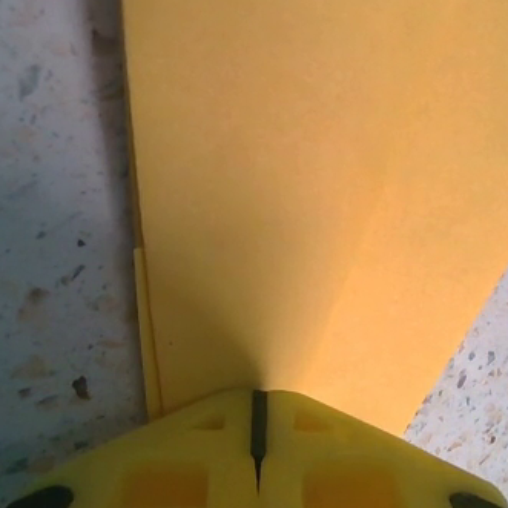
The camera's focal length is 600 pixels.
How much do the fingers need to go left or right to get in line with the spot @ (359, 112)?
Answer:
right: 0.6 inches
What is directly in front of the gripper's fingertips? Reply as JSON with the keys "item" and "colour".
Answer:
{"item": "flat paper-like sheet", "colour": "yellow-orange"}
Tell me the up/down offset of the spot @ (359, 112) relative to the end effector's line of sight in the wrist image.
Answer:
up: 1.7 inches
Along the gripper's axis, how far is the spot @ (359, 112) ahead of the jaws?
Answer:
roughly 0.7 inches
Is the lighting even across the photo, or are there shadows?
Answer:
The lighting is uneven, with a soft shadow near the gripper and a darker area on the left side.
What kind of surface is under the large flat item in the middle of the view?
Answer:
The item lies on a pale, speckled surface with darker flecks.
